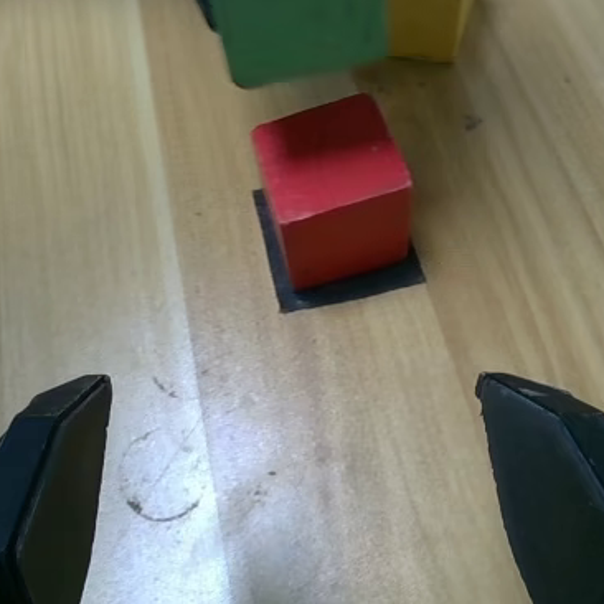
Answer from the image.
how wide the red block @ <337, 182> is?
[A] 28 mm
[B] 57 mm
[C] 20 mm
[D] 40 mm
[D] 40 mm
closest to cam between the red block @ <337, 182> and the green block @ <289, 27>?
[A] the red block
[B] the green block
[B] the green block
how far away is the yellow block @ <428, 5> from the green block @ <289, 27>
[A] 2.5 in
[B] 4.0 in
[B] 4.0 in
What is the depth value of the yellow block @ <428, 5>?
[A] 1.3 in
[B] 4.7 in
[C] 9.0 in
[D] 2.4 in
[C] 9.0 in
